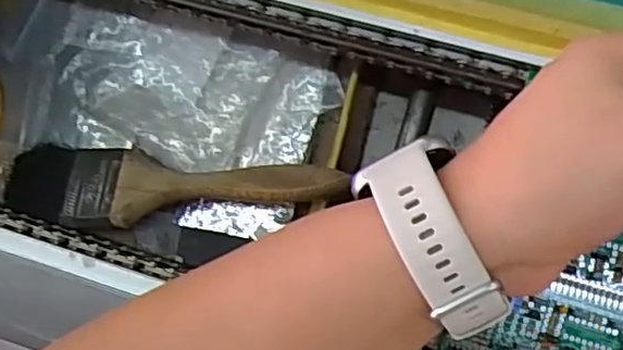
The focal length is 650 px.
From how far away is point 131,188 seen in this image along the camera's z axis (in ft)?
1.176

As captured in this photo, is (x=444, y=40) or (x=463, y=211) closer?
(x=463, y=211)

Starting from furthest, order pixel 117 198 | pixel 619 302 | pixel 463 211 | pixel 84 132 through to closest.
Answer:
pixel 84 132 > pixel 117 198 > pixel 619 302 > pixel 463 211

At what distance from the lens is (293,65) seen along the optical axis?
0.376 meters

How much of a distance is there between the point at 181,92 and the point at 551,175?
24.3 centimetres

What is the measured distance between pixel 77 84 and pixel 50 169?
5.5 centimetres

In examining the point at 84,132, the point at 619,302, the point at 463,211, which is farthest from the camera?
the point at 84,132

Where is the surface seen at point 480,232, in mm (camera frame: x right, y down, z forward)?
(49, 17, 189)

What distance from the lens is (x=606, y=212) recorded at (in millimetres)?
186

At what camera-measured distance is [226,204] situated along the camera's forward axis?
379 millimetres

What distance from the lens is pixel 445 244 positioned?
0.191 metres

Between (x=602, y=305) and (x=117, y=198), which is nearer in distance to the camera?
(x=602, y=305)

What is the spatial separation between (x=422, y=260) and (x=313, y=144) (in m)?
0.193

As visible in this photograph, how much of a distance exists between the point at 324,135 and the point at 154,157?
99 millimetres

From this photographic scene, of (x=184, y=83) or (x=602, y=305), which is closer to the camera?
(x=602, y=305)

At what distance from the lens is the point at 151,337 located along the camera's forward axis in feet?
0.713

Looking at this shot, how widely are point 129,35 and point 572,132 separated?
0.923 ft

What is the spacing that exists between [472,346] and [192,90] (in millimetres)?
212

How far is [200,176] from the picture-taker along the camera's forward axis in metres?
0.355

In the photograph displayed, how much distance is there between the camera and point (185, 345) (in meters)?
0.213

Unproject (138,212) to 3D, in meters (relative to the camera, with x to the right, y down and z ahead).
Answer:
(-0.095, 0.022, 0.362)

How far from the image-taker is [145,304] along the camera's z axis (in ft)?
0.745

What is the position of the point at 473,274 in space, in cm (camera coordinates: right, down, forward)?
(4.9, 3.0, 19.3)
